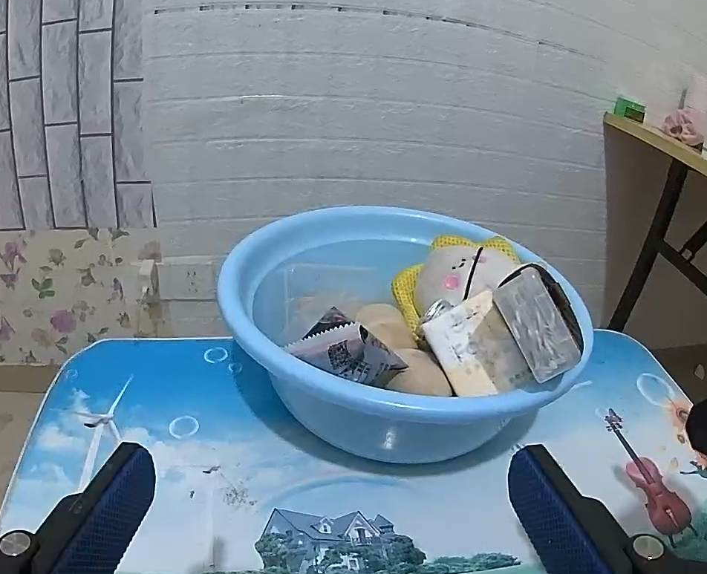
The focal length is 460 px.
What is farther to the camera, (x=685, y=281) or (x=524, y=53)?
(x=685, y=281)

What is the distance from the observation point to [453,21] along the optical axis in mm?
687

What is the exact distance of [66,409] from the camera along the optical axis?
28.9 cm

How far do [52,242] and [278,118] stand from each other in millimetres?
517

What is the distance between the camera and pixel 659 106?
2.650 ft

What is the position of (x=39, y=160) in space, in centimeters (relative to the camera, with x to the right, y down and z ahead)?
(-58.1, -24.9, 68.3)

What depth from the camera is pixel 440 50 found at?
71.5 cm

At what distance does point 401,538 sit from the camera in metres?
0.235

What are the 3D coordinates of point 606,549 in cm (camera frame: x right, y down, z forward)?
(4.8, 4.7, 6.4)

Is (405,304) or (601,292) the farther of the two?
(601,292)

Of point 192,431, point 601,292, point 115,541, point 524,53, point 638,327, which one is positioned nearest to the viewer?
point 115,541

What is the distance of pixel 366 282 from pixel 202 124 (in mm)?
498

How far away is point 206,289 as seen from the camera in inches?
35.28

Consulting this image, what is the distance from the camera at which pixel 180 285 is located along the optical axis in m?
0.878

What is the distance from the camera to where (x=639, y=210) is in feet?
3.114

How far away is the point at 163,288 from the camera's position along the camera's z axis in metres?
0.877

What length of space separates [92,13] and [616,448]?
91.1cm

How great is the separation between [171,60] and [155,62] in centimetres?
2.7

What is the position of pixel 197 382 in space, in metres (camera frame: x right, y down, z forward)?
(-0.121, 0.074, 0.334)

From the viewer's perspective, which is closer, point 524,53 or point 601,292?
point 524,53

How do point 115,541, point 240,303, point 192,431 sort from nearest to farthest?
point 115,541
point 240,303
point 192,431

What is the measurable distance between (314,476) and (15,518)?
202 millimetres

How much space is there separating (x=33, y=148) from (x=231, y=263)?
67.1cm
